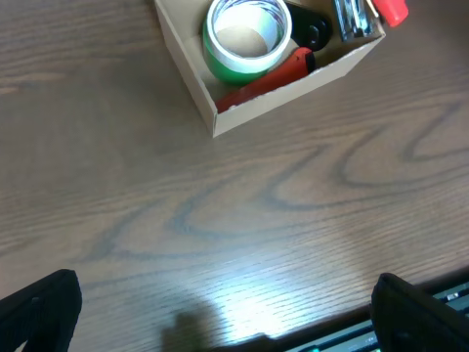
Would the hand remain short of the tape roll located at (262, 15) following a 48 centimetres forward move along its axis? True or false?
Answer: False.
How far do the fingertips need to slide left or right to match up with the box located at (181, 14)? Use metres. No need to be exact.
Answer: 0.05 metres left.
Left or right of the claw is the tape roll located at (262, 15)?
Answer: Right.
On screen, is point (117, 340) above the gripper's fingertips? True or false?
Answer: False.
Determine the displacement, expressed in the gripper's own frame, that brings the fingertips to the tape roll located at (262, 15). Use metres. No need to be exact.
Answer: 0.04 metres right, 0.08 metres up, 0.33 metres forward.
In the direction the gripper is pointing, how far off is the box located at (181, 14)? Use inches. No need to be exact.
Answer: Approx. 14 inches.
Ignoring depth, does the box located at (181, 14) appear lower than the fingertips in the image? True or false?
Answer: False.
